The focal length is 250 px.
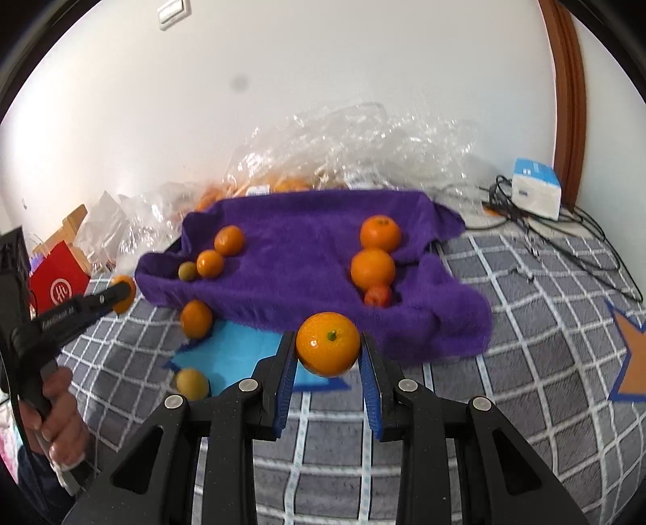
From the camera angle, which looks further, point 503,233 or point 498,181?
point 498,181

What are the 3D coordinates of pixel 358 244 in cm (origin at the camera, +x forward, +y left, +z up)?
(27.7, -3.5, 3.4)

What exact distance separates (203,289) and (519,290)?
29.4 centimetres

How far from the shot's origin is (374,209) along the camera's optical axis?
0.313 m

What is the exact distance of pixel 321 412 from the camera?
0.149m

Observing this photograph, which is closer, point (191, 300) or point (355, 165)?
point (191, 300)

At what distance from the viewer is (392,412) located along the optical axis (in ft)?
0.220

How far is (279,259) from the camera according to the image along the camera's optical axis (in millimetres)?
279

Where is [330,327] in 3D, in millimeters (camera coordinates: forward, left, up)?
(105, -1, -22)

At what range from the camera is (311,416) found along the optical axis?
0.481 feet

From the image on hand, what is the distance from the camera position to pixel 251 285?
9.91 inches

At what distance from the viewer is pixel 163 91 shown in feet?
1.178

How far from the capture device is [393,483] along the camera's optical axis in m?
0.102

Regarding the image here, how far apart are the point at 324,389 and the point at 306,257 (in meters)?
0.151

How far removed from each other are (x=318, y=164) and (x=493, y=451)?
438 mm

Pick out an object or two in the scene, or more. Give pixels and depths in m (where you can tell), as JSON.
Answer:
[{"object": "greenish fruit", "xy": [188, 271], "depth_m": 0.266}, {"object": "yellowish fruit", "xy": [192, 383], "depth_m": 0.156}, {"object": "blue paper", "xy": [238, 351], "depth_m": 0.197}, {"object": "small red fruit", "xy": [378, 296], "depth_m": 0.188}, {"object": "red paper bag", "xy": [57, 279]}]

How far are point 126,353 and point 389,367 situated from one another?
282 mm

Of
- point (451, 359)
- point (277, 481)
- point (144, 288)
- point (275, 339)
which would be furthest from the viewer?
point (144, 288)
